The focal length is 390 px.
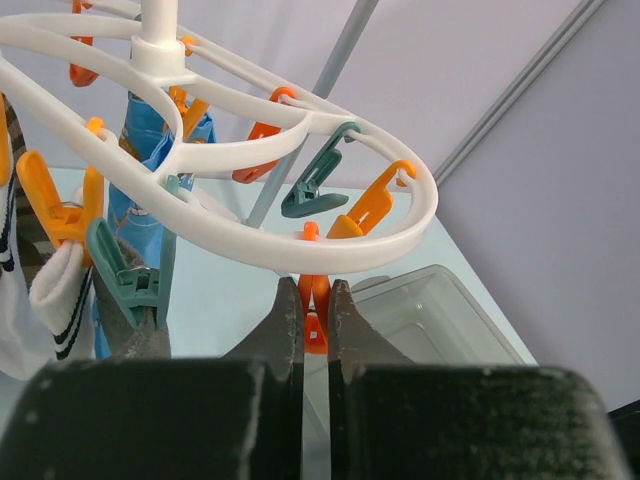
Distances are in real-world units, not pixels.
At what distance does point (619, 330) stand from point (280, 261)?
0.92 metres

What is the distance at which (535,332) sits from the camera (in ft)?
2.97

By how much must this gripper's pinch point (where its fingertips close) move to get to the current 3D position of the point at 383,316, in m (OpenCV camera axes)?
(0.117, 0.115, 0.561)

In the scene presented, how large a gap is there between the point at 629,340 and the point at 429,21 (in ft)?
2.38

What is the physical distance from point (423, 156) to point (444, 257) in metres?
0.26

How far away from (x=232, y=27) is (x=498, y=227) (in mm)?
762

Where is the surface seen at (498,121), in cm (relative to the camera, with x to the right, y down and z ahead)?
(44.1, -30.4, 95.2)

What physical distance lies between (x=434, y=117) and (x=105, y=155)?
0.86 m

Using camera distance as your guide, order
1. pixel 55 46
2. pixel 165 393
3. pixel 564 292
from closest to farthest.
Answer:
pixel 165 393 → pixel 55 46 → pixel 564 292

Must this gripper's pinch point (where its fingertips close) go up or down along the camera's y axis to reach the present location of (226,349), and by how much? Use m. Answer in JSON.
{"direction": "down", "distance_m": 0.128}

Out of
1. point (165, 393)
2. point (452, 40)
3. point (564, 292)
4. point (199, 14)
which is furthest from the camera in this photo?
point (564, 292)

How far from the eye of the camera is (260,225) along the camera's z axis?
720 millimetres

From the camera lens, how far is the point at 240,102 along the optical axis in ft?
0.65

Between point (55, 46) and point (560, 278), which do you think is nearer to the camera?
point (55, 46)

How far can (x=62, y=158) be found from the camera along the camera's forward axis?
1.872 feet

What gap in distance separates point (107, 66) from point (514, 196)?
37.31 inches

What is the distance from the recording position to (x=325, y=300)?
0.12 m

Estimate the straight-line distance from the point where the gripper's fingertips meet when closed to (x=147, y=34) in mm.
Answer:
140

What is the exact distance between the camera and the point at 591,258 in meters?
0.81

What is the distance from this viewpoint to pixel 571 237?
2.745 ft

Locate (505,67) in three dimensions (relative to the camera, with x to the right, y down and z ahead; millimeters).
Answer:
(406, -387, 839)

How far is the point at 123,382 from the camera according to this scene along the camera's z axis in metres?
0.03

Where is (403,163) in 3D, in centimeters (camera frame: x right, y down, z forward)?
(3.8, -3.7, 17.9)

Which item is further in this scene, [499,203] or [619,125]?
[499,203]

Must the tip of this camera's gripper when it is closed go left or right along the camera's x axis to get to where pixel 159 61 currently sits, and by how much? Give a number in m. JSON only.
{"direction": "left", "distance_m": 0.073}

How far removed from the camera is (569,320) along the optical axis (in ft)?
2.77

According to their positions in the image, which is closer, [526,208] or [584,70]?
[584,70]
